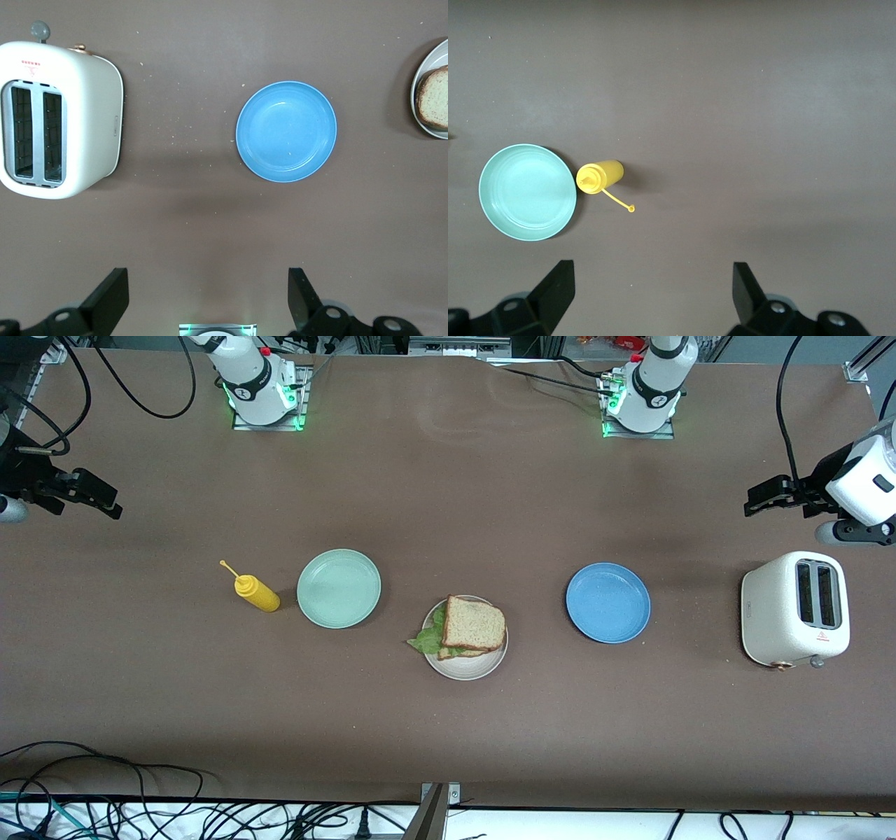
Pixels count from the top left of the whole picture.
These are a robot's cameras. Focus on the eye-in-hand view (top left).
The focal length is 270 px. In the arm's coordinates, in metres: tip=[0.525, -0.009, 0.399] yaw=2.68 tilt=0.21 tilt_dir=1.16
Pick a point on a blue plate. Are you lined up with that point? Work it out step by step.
Blue plate: at (286, 131)
Going straight down, the gripper lands at: (218, 143)
Gap right in the picture: about 0.137 m
Gap up in the picture: about 0.023 m
Picture right, in the arm's axes = (cos(yaw), sin(yaw)) = (cos(2.68), sin(2.68)) = (-0.895, 0.445)
Picture up, in the arm's axes = (-sin(yaw), cos(yaw)) = (-0.445, -0.895)
Move = gap right * picture right + gap up * picture up = 0.137 * (-0.895, 0.445) + 0.023 * (-0.445, -0.895) = (-0.133, 0.040) m
New position = tip + move = (0.525, -0.009) + (-0.133, 0.040) = (0.392, 0.031) m
Distance to move = sqrt((-0.133)^2 + 0.040^2) = 0.139 m
Lined up (within 0.02 m)? 0.139 >= 0.02, so no
